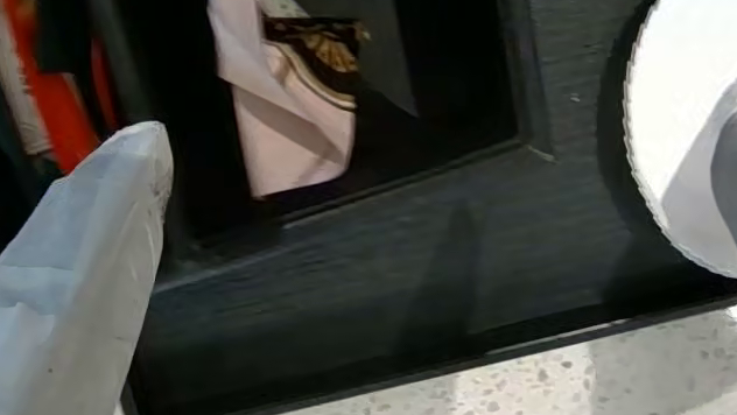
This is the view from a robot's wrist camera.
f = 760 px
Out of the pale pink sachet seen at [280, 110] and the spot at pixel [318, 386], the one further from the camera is the spot at pixel [318, 386].
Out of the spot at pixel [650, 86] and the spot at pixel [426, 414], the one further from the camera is the spot at pixel [426, 414].
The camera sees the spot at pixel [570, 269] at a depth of 0.24 m.
